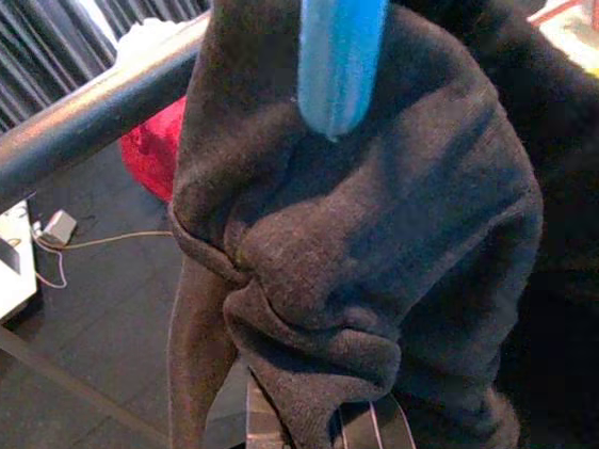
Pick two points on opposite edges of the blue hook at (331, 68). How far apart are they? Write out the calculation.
True size ≈ 1.2 cm
Opposite edges: (298, 67), (376, 71)
Size in the image = √((376 - 298)² + (71 - 67)²) = 78 px
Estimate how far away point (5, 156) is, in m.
0.14
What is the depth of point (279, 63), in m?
0.07
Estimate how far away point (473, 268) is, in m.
0.09
